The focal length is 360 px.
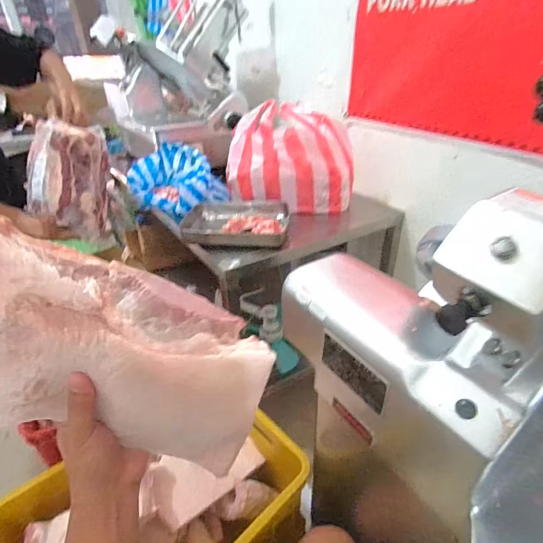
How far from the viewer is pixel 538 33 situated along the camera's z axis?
791 millimetres

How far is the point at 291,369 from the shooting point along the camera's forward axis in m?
1.17

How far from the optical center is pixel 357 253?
4.368 feet

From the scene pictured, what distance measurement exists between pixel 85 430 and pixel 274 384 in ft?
2.96

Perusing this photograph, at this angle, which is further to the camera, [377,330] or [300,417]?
[300,417]

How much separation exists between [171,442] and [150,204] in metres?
1.04

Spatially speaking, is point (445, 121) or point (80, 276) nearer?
point (80, 276)

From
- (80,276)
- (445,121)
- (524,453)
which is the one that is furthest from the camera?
(445,121)

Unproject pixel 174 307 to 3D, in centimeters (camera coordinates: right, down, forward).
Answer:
(-8.2, 3.1, 30.5)

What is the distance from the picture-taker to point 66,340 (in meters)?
0.32

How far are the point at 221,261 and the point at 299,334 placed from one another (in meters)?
0.38

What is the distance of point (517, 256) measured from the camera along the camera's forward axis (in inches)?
9.32

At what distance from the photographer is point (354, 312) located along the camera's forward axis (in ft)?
1.84

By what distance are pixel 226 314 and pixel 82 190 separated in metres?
0.63

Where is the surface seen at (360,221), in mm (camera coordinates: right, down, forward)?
(316, -175, 1287)

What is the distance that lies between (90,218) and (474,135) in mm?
983

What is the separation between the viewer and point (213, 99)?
1.57m

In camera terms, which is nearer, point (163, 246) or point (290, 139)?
point (290, 139)

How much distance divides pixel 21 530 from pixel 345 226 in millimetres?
1135

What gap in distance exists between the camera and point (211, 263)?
0.98 metres

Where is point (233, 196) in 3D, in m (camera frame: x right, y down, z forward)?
(-0.128, -0.252, 1.248)

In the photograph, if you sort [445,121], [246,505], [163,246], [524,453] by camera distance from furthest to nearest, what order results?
[163,246]
[445,121]
[246,505]
[524,453]

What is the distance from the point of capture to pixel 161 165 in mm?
1368
